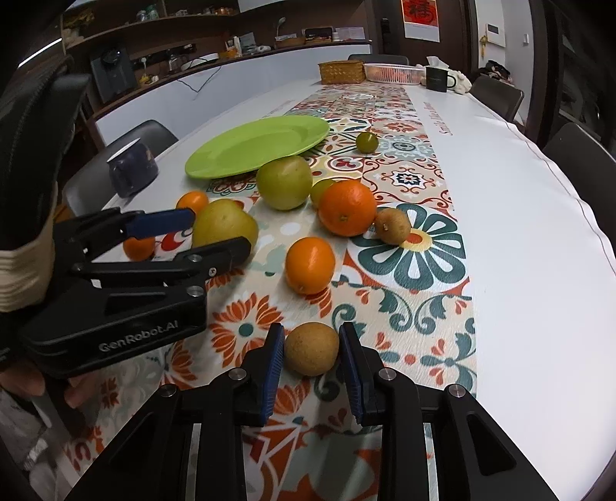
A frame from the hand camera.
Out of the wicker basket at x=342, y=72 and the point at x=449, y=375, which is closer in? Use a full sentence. When the wicker basket at x=342, y=72 and the point at x=449, y=375 are compared by distance to the camera, the closer is the point at x=449, y=375.
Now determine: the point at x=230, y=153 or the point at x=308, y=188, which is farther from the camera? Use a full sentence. Between the point at x=230, y=153 and the point at x=308, y=188, the one lying at greater depth is the point at x=230, y=153.
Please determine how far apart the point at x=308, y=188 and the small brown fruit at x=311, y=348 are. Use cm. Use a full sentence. Measured in 3D, the distance from the point at x=308, y=188 to the small brown fruit at x=311, y=348 is 13.5 cm.
